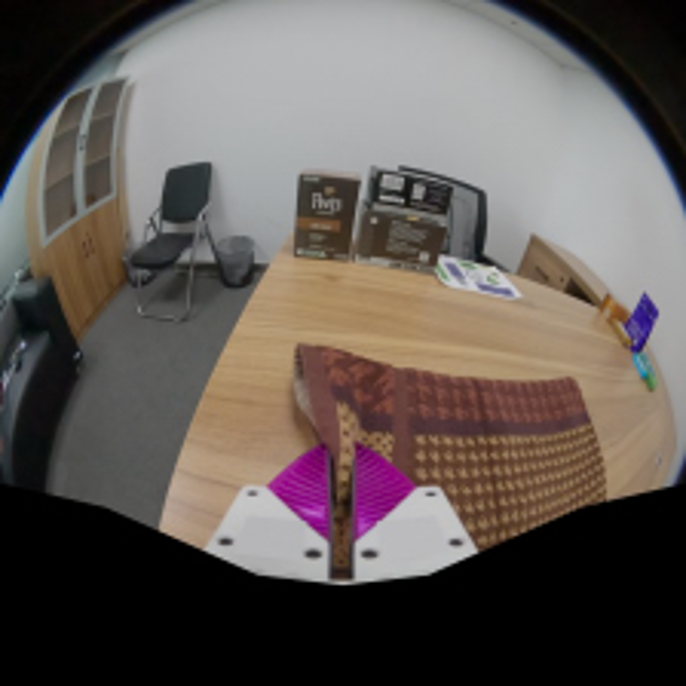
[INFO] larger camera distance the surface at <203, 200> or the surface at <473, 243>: The surface at <203, 200>.
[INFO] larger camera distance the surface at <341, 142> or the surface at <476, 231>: The surface at <341, 142>.
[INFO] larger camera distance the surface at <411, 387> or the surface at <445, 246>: The surface at <445, 246>.
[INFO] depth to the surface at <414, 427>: 21 centimetres.
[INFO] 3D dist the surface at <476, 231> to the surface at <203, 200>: 144 centimetres.
